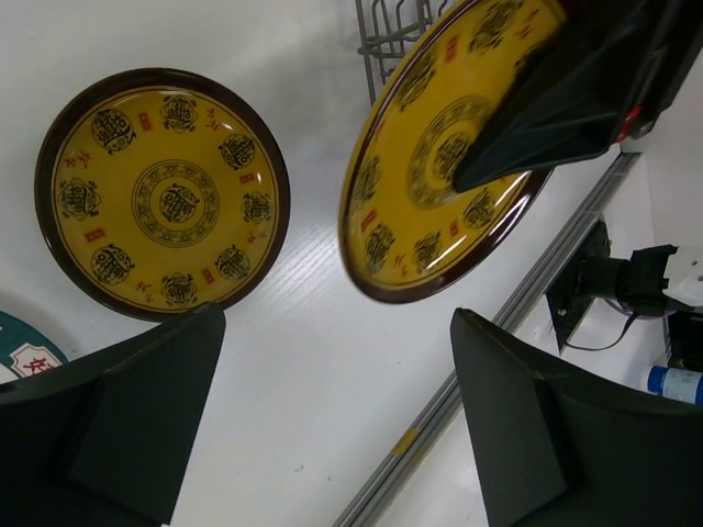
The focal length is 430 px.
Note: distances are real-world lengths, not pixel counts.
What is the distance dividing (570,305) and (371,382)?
39.1cm

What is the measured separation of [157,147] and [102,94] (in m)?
0.04

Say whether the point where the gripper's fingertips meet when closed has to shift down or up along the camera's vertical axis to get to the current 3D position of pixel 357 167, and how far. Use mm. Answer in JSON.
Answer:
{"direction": "up", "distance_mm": 51}

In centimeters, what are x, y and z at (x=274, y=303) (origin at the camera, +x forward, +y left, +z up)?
(34.1, 6.1, -2.8)

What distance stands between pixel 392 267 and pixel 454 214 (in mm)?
45

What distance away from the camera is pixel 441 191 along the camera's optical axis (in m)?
0.20

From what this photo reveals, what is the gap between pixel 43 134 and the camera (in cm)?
23.6

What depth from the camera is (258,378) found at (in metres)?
0.34

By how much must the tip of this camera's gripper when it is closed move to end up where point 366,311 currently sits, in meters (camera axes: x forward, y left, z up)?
(0.255, -0.020, -0.024)

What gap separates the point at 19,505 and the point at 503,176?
0.21 m

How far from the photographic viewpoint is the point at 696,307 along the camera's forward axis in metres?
0.52

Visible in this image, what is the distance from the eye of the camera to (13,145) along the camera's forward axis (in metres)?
0.23

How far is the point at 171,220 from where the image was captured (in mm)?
265

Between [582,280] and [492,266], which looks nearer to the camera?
[492,266]

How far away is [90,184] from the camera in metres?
0.23

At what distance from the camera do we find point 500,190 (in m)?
0.23

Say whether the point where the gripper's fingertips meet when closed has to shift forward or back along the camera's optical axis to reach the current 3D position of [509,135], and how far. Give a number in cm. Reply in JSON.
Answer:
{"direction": "forward", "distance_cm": 4.2}

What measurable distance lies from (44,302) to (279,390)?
18.0 cm

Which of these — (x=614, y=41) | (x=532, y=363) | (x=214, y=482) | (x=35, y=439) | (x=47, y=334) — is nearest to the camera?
(x=35, y=439)

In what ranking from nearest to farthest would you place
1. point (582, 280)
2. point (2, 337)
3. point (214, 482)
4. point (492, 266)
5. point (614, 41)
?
point (614, 41) < point (2, 337) < point (214, 482) < point (492, 266) < point (582, 280)

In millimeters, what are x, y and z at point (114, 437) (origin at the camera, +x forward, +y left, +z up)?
(85, 47, -34)

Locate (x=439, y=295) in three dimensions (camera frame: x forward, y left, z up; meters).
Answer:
(0.470, -0.096, -0.031)

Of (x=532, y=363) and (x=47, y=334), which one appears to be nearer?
(x=532, y=363)

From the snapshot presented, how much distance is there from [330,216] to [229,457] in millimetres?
207

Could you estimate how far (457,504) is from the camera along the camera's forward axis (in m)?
0.54

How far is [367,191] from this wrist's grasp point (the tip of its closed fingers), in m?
0.05

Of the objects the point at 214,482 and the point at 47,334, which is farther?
the point at 214,482
